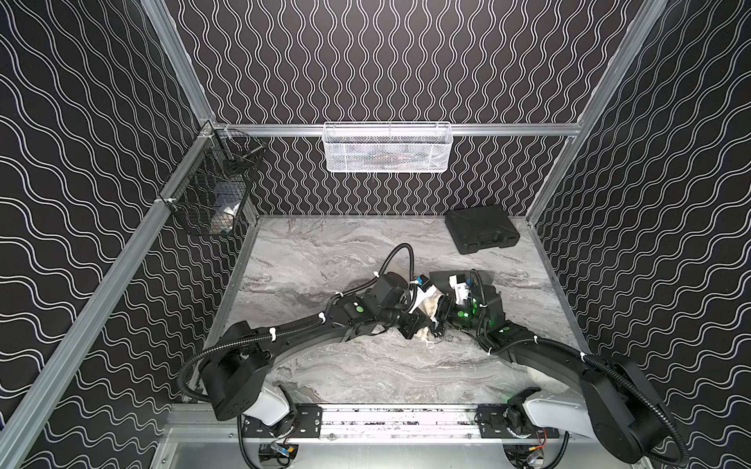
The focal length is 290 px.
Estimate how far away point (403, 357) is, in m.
0.871
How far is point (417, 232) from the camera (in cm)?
118.7
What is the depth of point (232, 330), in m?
0.453
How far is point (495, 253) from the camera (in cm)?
111.7
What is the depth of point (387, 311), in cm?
66.2
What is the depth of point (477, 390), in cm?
81.9
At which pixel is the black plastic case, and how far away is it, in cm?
(474, 228), 111.9 cm
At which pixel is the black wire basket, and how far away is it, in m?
(222, 158), 0.979 m
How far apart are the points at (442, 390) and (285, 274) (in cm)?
64.5
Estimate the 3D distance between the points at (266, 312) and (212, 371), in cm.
52.0
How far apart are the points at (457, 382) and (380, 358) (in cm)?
22.8
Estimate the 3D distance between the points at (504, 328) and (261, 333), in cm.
52.7
